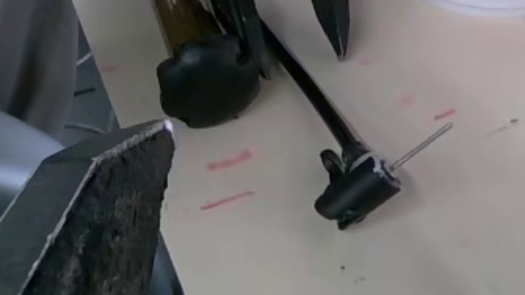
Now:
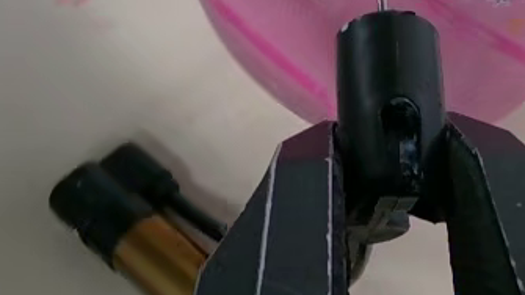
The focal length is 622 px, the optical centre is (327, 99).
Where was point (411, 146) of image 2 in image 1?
moved
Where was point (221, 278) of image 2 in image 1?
on the gripper
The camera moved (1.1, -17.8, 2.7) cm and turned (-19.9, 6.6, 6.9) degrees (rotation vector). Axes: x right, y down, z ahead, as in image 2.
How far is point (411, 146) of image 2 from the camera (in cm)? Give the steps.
Same point in image 1: it moved, so can't triangulate
Depth by eye ≈ 8.9 cm
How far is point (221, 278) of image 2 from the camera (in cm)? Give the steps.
Same point in image 1: it moves with the camera, so can't triangulate
Depth by eye ≈ 6.5 cm
